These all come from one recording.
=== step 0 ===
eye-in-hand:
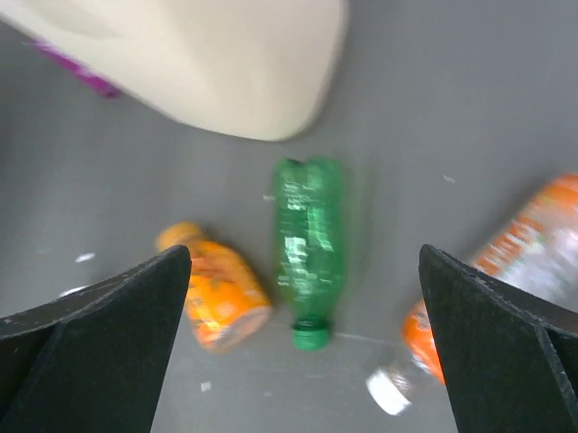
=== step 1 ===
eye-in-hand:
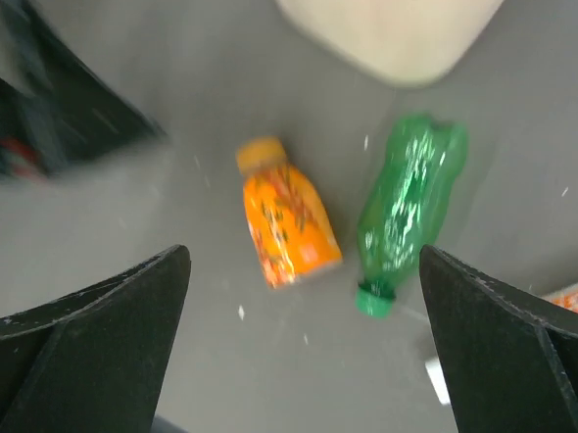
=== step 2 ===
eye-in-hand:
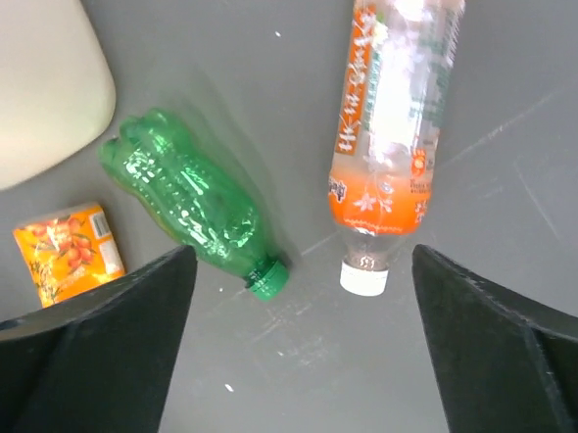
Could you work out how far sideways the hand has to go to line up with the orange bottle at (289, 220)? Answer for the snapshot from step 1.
left by 0.5 in
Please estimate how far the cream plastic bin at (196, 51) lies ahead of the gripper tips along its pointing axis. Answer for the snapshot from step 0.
5.0 in
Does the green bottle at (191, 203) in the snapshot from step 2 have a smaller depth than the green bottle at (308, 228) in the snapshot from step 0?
yes
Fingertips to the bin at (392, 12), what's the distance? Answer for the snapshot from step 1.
6.0 in
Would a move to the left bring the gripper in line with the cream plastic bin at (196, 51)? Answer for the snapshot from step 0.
yes
